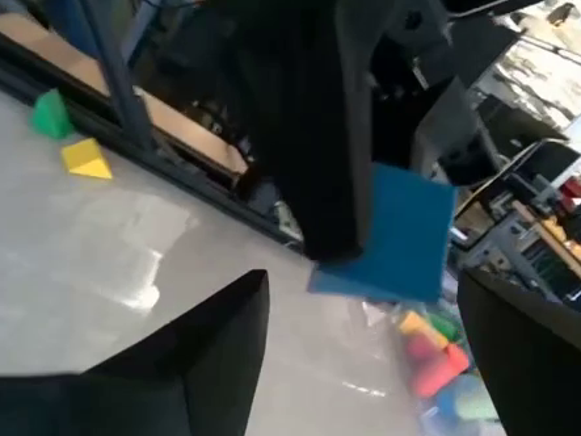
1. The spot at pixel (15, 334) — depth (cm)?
25.7 centimeters
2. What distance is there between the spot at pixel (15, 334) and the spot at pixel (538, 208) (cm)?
419.5 centimeters
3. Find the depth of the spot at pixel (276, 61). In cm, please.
11.1 centimeters
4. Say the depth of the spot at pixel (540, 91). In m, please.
4.429 meters
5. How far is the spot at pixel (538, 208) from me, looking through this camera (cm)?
369.2 centimeters
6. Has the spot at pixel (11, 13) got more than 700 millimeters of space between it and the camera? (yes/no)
no
